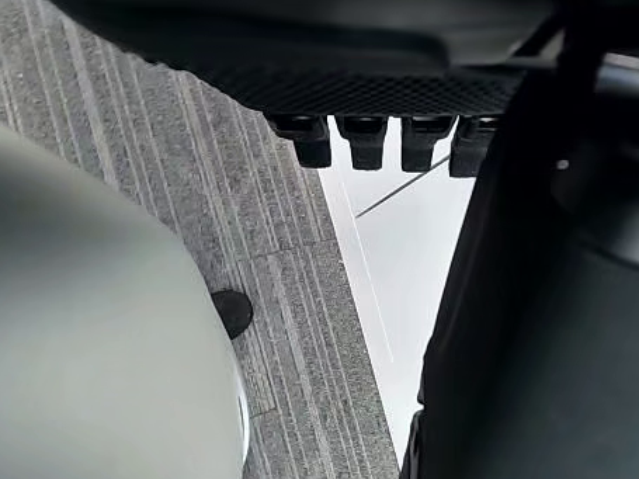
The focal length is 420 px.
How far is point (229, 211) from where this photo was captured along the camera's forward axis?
25.09 inches

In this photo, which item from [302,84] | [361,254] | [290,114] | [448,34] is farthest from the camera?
[361,254]

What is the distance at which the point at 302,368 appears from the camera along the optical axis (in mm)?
628

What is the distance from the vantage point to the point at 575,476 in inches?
1.75

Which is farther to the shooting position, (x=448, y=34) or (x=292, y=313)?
(x=292, y=313)

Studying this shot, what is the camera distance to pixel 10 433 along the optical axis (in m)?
0.108

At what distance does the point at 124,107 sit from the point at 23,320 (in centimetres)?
56.7

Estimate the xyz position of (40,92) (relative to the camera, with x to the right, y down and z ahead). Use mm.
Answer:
(-350, -189, 603)

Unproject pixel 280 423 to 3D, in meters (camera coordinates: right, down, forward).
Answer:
(-0.052, 0.259, 0.610)

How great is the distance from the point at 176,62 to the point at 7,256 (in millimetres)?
99

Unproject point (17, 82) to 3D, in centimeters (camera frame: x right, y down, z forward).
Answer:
(-37.4, -19.8, 59.7)

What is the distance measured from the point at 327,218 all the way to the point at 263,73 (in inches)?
23.64

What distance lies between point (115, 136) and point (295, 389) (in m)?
0.426

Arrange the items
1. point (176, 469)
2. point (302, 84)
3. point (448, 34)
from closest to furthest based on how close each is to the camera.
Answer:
point (448, 34) → point (302, 84) → point (176, 469)

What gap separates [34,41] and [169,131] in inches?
7.29

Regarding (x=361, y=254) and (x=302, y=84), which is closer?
(x=302, y=84)

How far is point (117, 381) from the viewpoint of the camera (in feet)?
0.465

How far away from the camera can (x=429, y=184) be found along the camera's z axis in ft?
1.233

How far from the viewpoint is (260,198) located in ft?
2.127

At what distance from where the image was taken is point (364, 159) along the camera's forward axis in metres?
0.147

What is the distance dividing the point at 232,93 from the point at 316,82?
0.061ft

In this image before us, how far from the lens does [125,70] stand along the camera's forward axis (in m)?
0.623

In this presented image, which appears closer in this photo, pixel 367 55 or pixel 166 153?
pixel 367 55
